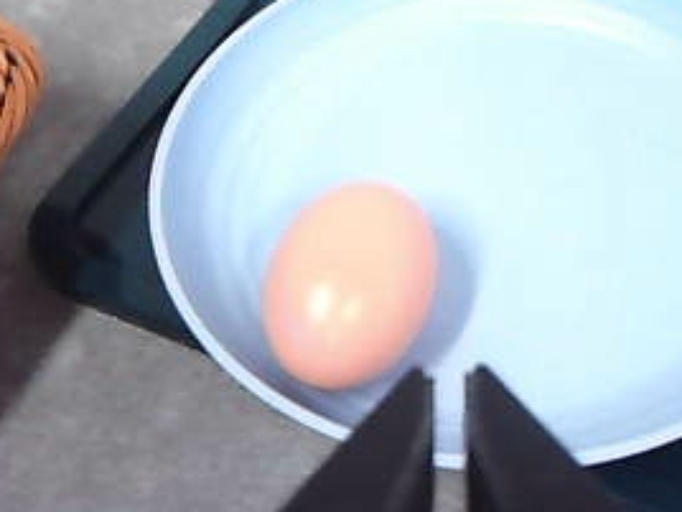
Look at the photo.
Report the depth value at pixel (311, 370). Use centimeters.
About 29.1 centimeters
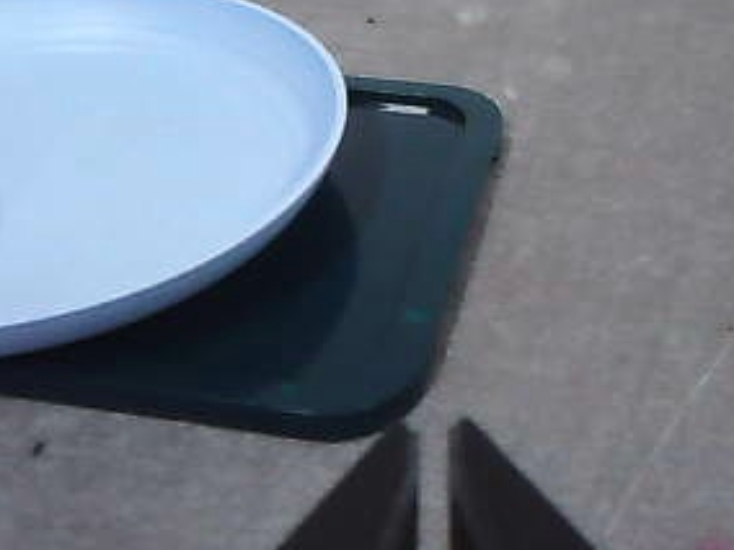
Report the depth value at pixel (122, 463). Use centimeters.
About 28.4 centimeters
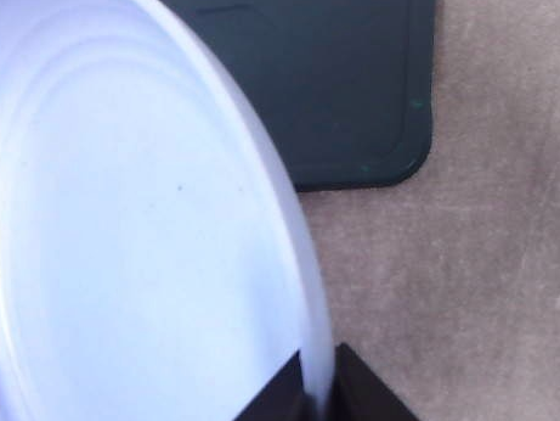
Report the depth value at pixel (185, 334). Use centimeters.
About 16.2 centimeters
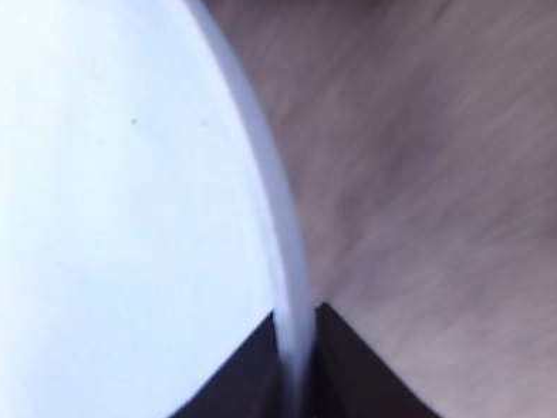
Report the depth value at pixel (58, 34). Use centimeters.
About 16.1 centimeters
